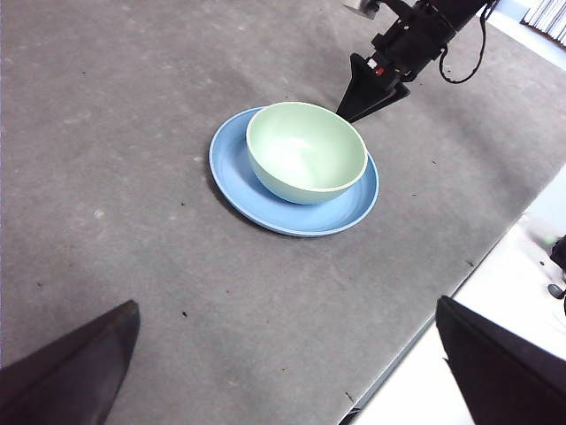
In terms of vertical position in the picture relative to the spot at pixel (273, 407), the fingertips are further up.
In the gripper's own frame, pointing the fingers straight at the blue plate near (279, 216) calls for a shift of 1.2cm to the left and 8.5cm down.
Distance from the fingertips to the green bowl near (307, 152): 40.0cm.
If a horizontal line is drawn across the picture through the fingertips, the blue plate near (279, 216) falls above it.
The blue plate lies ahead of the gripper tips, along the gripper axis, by 30.2cm.
